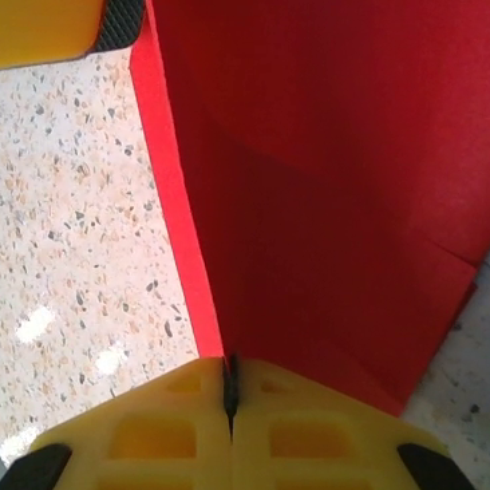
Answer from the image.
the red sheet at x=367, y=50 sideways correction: right by 2.3 cm
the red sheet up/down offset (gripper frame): up by 5.4 cm
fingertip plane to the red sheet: 2.5 cm
